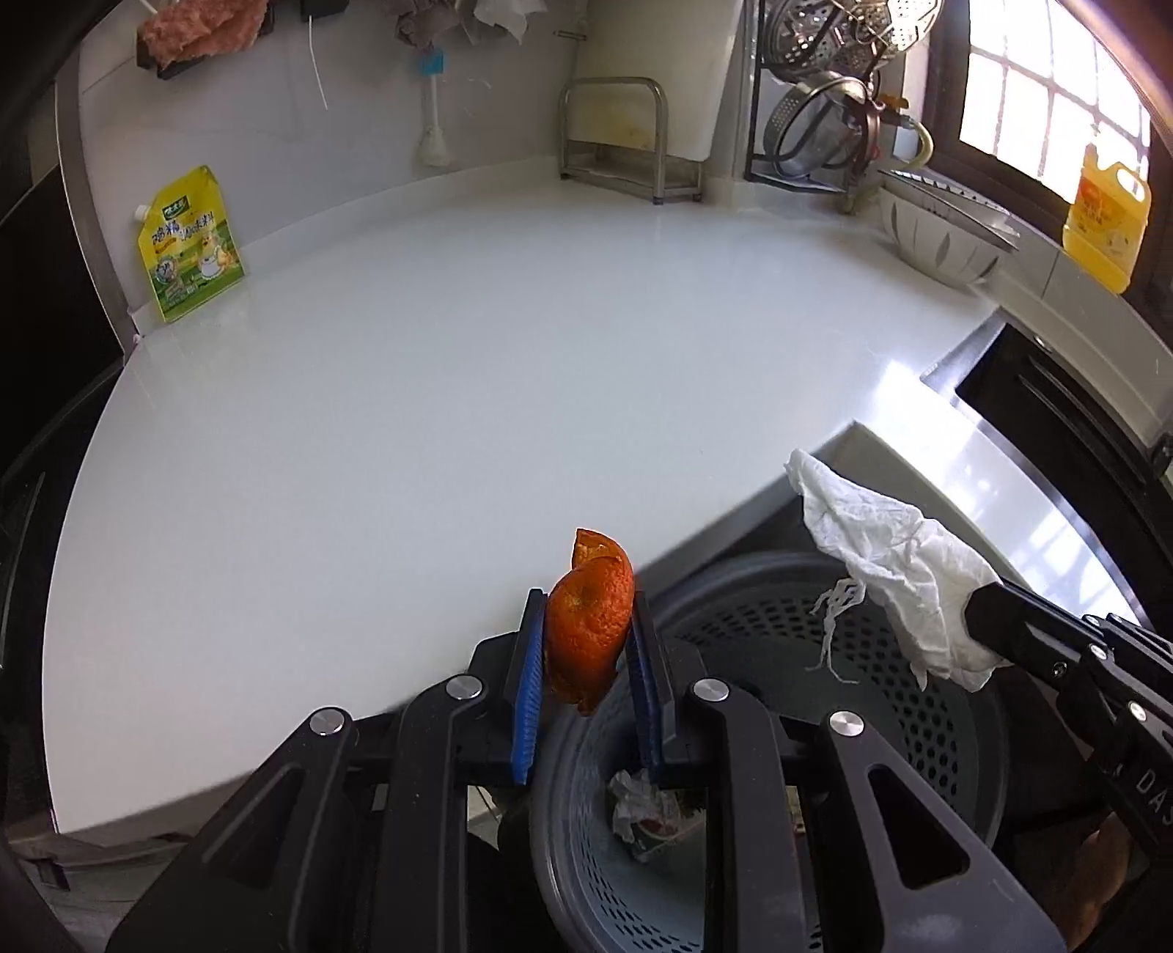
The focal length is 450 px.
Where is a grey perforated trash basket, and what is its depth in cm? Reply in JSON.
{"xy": [917, 704], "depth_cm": 21.6}
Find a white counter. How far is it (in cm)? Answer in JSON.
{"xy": [440, 382], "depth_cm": 22.1}
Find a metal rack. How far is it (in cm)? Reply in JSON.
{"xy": [661, 144], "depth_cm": 39.9}
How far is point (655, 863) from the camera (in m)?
0.296
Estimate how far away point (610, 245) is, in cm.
35.5
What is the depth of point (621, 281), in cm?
30.1
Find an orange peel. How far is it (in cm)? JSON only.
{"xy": [591, 627], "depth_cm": 10.3}
